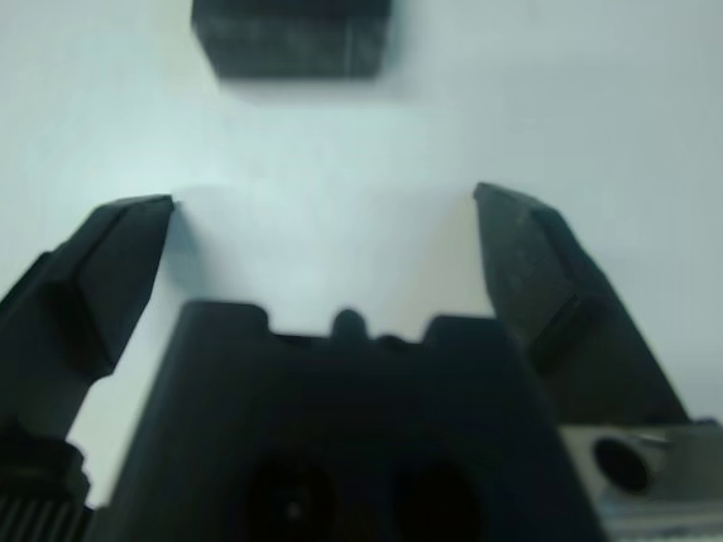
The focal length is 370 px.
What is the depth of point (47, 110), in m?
0.135
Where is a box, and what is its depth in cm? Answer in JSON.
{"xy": [292, 5], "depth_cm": 11.0}
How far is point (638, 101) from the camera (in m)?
0.128
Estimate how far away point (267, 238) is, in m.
0.126
